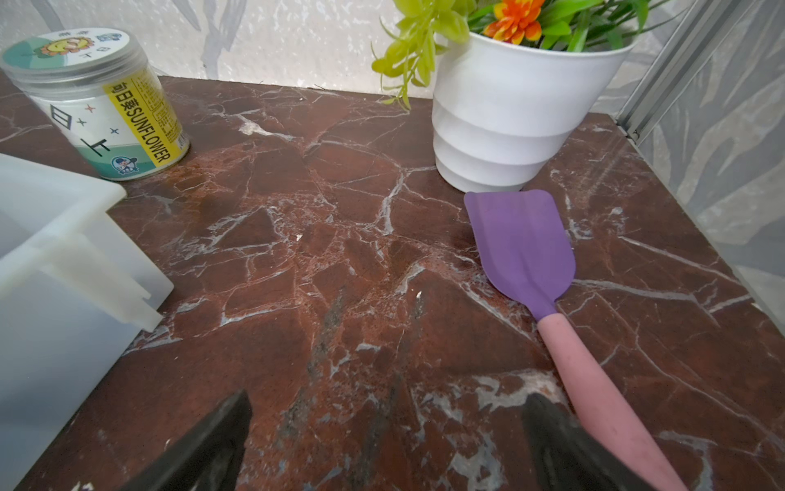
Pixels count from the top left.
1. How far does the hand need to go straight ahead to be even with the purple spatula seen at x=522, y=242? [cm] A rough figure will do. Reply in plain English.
Depth-wise, along the approach, the purple spatula seen at x=522, y=242 lies in front of the fingers by 12 centimetres.
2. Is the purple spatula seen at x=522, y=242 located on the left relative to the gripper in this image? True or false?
False
